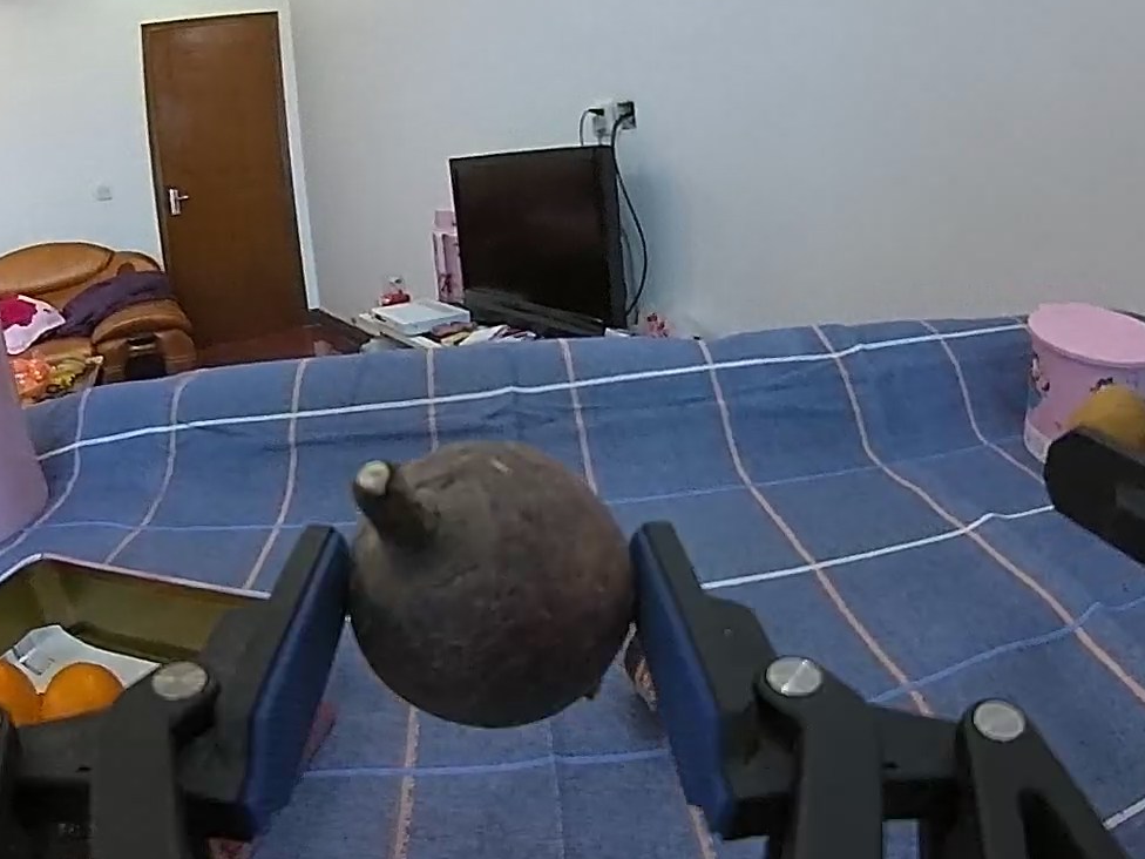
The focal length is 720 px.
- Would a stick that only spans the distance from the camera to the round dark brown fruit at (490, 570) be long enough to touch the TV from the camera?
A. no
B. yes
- A
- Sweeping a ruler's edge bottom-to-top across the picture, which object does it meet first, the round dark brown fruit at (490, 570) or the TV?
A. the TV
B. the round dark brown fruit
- B
